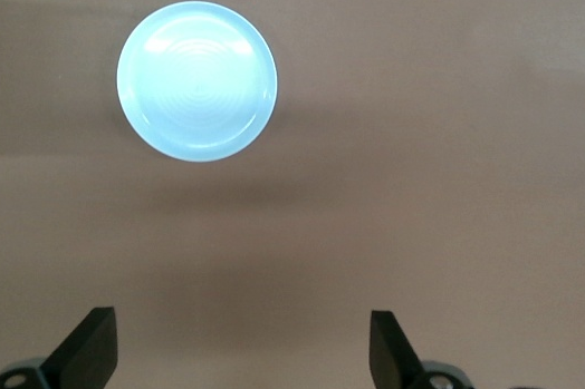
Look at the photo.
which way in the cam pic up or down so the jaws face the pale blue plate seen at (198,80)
Up

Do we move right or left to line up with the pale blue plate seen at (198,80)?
Left

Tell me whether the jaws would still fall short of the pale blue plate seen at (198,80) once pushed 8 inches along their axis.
Yes

